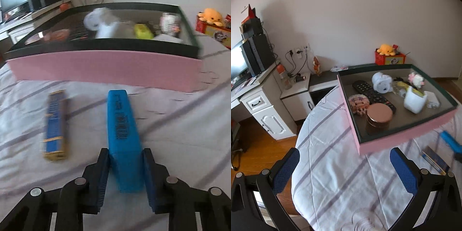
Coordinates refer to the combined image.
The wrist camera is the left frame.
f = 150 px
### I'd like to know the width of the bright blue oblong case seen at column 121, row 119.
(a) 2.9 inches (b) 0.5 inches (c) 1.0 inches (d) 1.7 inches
(c)

